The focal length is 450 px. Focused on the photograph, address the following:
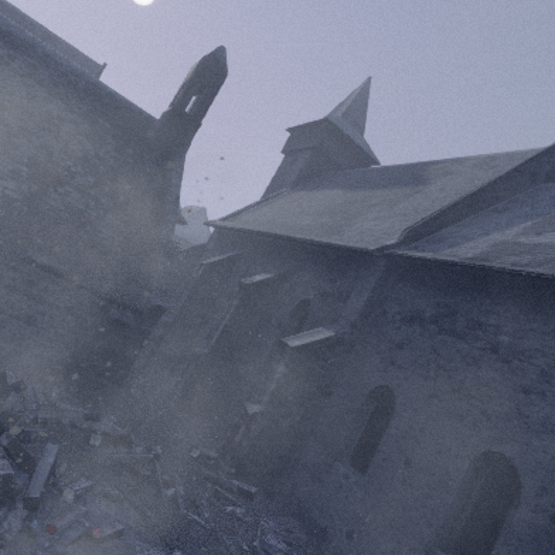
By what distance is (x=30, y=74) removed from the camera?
13.7m

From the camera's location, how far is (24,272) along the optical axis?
408 inches

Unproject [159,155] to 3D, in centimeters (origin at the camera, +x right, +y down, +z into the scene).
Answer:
(-438, -453, 1607)

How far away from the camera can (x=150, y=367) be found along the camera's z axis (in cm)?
1769

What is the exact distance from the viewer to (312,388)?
11.8m

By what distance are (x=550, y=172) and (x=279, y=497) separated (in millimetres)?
12574

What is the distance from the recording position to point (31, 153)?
11933 mm

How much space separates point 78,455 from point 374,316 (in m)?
7.61

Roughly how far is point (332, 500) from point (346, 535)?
0.80 metres

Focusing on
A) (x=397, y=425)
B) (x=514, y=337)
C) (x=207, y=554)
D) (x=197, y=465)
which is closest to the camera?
(x=207, y=554)

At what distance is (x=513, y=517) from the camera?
7.94 meters

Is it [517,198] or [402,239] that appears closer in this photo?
[402,239]

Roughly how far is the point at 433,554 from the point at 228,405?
7709 mm

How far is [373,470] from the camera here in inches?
396

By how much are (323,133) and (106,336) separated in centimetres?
1802

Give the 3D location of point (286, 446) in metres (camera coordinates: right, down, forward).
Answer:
(0.17, 4.21, 11.74)

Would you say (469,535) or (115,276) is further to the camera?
(115,276)

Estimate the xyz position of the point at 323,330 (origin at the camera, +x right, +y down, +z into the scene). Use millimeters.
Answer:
(1158, 1363, 12255)

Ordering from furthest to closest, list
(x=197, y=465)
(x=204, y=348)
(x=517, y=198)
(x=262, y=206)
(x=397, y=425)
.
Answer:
(x=262, y=206), (x=204, y=348), (x=517, y=198), (x=197, y=465), (x=397, y=425)

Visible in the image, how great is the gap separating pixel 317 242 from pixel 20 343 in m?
8.81

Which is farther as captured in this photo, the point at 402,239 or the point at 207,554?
the point at 402,239

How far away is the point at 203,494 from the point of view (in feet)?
33.9

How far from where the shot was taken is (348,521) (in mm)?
9946
